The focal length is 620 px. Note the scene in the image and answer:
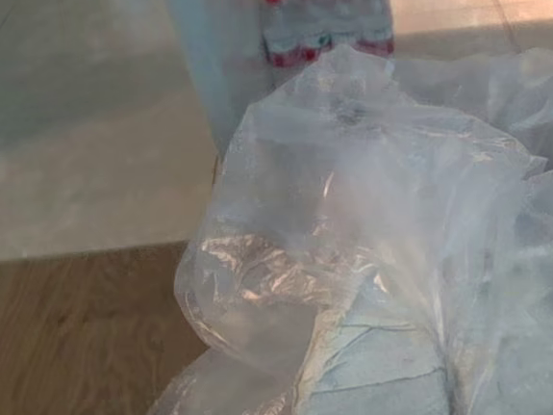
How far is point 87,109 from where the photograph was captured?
1.34 m

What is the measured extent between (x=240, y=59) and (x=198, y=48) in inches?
6.74

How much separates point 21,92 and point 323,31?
2.259ft

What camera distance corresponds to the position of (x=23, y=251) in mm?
1084

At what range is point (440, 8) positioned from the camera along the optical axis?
1381mm

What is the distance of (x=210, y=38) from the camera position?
77.8 cm

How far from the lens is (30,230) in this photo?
111.4 centimetres

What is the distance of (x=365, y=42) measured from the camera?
114.8 cm

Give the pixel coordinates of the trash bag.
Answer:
(482,231)

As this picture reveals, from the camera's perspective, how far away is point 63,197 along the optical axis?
1.16 m

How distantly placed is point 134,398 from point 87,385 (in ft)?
0.24

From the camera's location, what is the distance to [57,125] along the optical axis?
4.309ft

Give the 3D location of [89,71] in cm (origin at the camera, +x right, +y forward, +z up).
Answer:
(-40.2, 143.5, 29.8)

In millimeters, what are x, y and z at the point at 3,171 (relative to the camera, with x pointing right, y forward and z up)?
(-501, 1243, 67)
